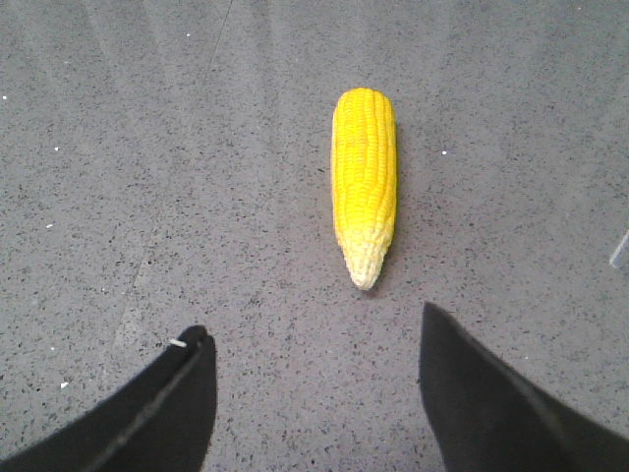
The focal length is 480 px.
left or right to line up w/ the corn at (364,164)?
right
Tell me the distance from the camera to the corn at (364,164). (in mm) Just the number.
337
